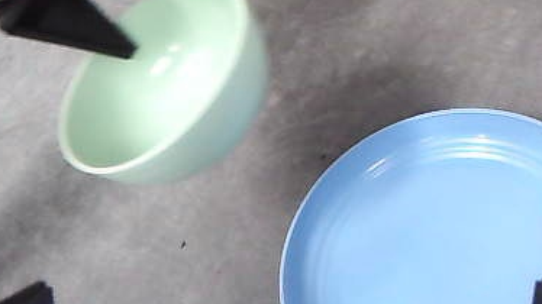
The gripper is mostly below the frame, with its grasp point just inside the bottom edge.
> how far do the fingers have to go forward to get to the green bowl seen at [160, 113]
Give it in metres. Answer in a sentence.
Along where the gripper points, the separation between its tips and the green bowl seen at [160, 113] is 0.301m.
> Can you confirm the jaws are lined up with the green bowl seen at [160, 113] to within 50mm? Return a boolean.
false
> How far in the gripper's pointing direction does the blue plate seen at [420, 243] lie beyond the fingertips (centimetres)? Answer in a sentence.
Along where the gripper points, the separation between its tips and the blue plate seen at [420, 243] is 24.2cm.
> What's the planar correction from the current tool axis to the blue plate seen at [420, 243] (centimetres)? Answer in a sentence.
Aligning the claw with the blue plate seen at [420, 243] in the tool frame takes 7.7cm to the right and 12.7cm down.
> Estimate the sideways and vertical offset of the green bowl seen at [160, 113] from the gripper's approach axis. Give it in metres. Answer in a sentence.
The in-plane displacement from the gripper axis to the green bowl seen at [160, 113] amounts to 0.087m to the left and 0.063m down.
